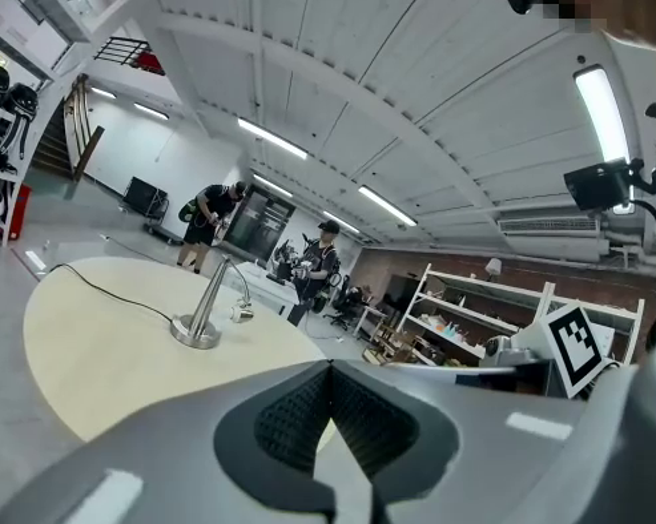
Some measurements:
> Which object has the greater depth, the lamp at 205,314 or the point at 208,165?
point at 208,165
> How far back from the lens is the point at 375,315 in centimeters?
481
> Range to the point at 331,188 in centimeters?
481
> How much distance separates the camera from the point at 409,339 in centimeters?
328
> How far into the scene is the point at 351,347, counting from the camera in centimeters?
361
> how far away is the point at 351,347 from the lamp at 205,314
(in centimeters)
353
> What distance separates the point at 514,244 from the camera in centimeters?
231
> Could you estimate how far the point at 491,158 is from the camera in centimeters?
168
